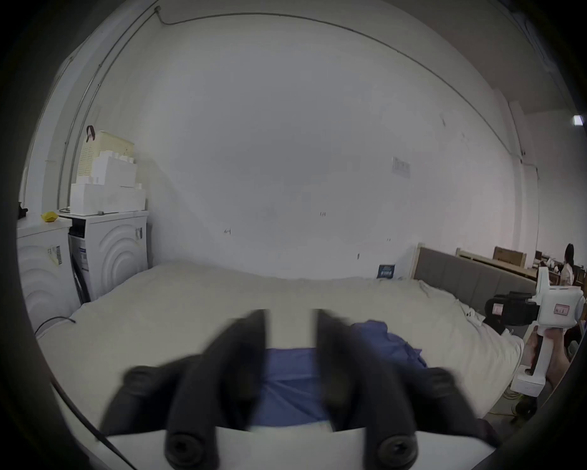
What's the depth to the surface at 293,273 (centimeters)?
127.5 cm
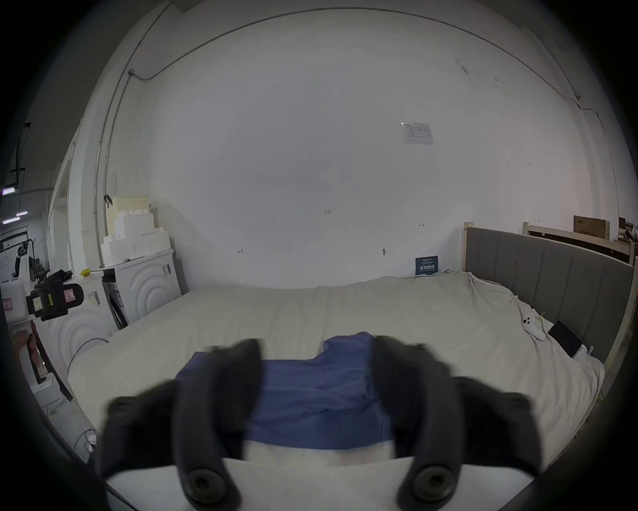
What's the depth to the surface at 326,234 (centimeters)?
119.6 cm
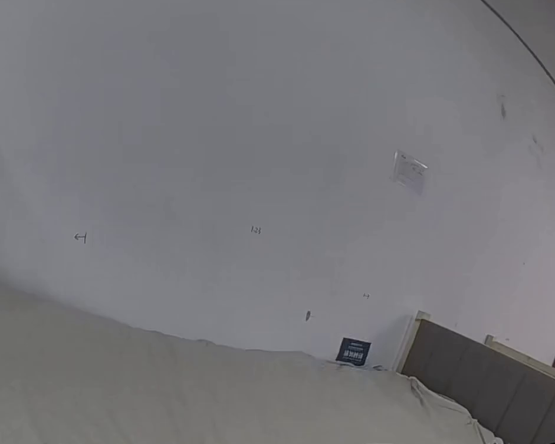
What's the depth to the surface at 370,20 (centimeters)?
155.6 cm
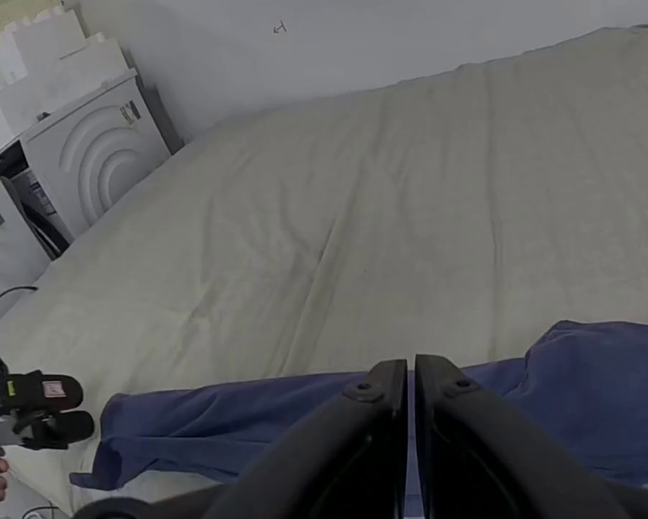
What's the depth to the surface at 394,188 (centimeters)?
60.2 cm
